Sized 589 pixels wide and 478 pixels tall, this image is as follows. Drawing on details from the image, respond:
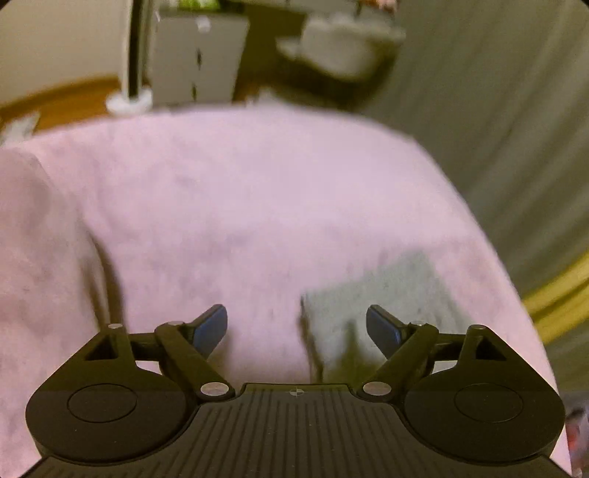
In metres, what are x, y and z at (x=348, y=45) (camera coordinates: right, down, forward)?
(0.212, -0.827, 0.915)

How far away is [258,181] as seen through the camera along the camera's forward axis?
0.32 metres

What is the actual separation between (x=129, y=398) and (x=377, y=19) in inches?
62.63

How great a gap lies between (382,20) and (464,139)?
0.76 meters

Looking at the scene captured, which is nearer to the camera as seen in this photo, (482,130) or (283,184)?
(283,184)

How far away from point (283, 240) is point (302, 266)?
0.03 metres

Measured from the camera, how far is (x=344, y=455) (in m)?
0.04

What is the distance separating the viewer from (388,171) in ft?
1.43

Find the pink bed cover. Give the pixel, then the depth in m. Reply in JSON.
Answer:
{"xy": [239, 206], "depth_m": 0.291}

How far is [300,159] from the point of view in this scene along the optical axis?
37.5cm

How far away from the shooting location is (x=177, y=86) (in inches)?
41.83

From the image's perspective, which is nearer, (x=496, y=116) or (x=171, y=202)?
(x=171, y=202)

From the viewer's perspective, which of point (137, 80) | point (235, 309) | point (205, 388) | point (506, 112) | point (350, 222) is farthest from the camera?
point (137, 80)

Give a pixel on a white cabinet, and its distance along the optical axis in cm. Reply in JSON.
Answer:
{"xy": [199, 59], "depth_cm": 98.0}

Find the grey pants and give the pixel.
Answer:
(390, 291)

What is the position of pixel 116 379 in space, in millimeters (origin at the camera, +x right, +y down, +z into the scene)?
(-48, 36, 55)

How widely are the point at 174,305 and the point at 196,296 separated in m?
0.02

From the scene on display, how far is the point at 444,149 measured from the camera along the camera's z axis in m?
1.06

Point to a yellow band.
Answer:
(558,295)

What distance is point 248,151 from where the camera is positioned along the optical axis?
0.35 meters

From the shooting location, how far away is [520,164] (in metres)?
0.76
